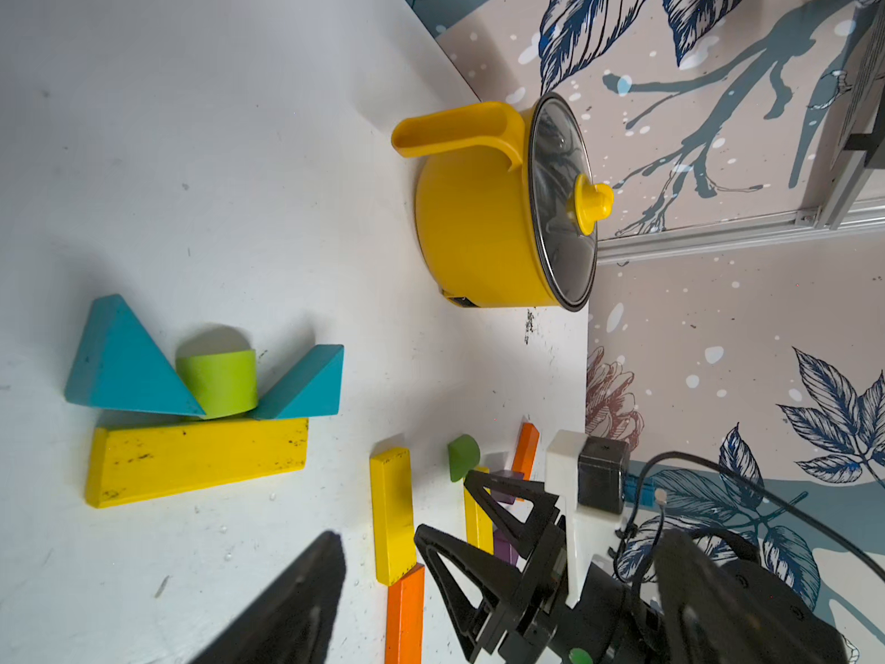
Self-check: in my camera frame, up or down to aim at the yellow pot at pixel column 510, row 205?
up
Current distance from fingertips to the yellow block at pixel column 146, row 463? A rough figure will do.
approx. 0.17 m
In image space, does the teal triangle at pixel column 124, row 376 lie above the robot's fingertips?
yes
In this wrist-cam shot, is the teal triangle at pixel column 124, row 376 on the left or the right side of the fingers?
left
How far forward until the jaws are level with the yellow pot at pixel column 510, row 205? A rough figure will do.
approx. 0.23 m
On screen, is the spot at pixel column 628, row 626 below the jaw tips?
yes
